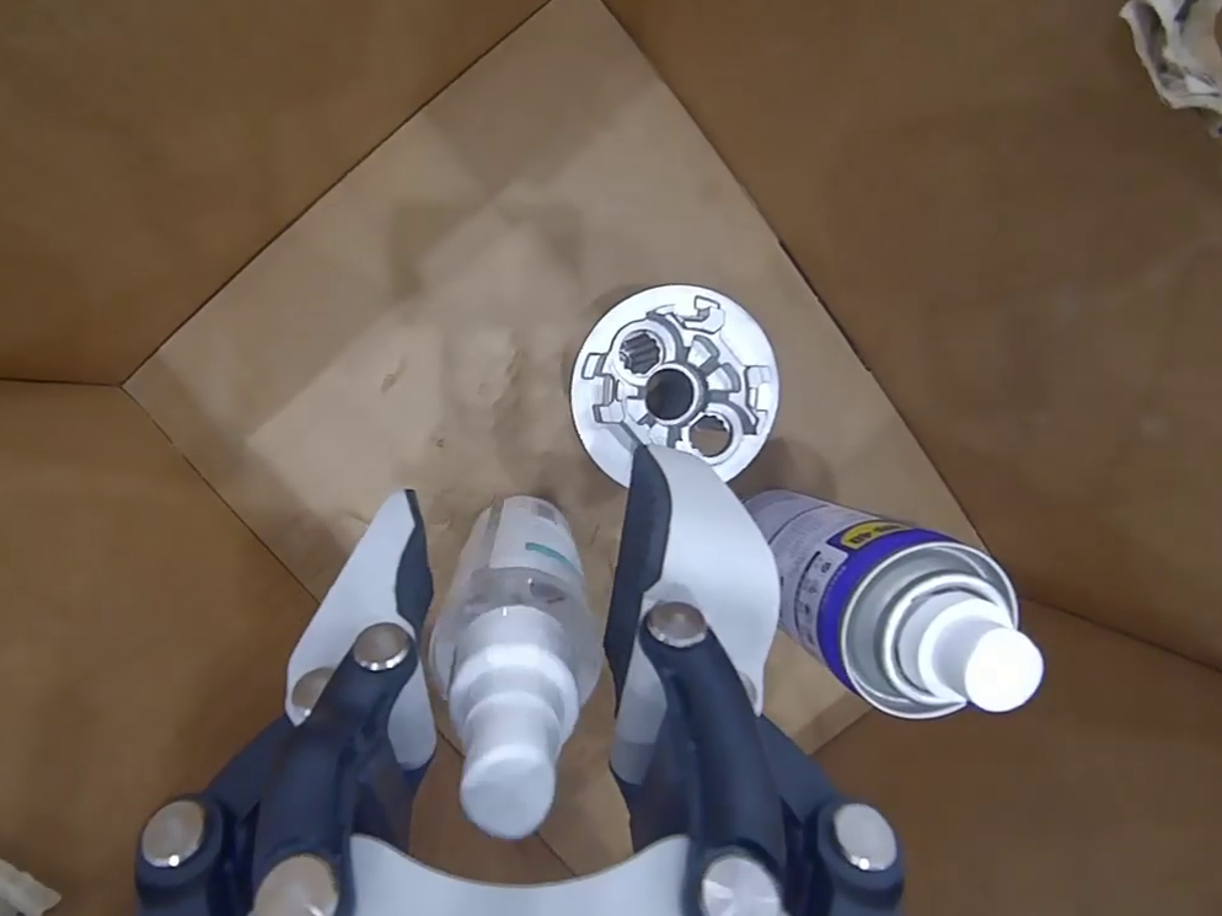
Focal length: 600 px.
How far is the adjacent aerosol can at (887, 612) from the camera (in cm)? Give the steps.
Physical size ≈ 4.3 cm
Endpoints: (863, 699), (912, 526)
Size in the image = √((912 − 863)² + (699 − 526)²) = 180 px
Depth = focal length × physical size / size in the image = 600 × 4.3 / 180 = 14.3 cm
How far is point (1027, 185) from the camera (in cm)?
11.8
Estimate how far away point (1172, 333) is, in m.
0.109
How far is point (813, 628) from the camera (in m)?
0.151
